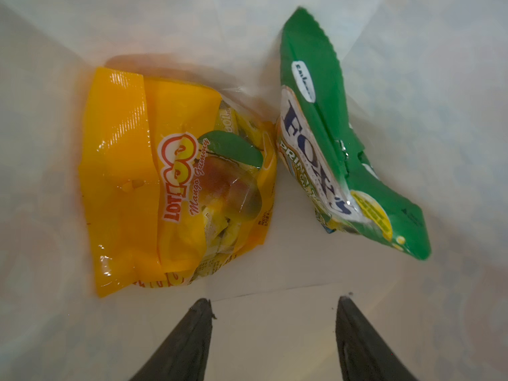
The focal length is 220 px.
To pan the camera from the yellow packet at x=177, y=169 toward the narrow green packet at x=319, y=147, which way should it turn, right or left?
right
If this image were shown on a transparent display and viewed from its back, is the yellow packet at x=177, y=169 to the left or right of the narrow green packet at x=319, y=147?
right
